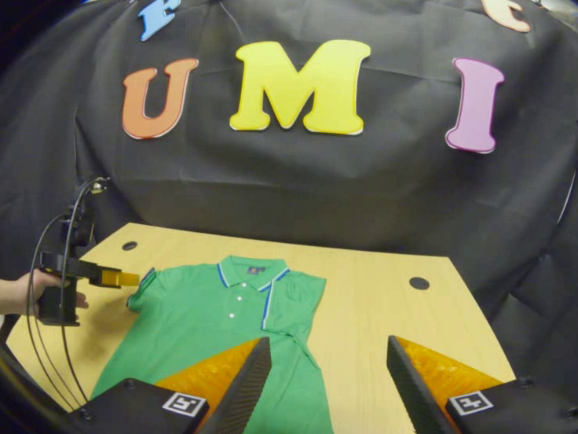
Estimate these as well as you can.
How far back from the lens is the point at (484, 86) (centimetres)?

42.3 centimetres.

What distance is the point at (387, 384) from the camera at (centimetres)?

29.3 centimetres.

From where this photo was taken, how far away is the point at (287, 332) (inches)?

16.1 inches.

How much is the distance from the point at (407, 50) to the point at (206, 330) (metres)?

0.851 metres.

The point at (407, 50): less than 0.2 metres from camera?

Nope.

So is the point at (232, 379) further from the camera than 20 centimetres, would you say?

Nope.

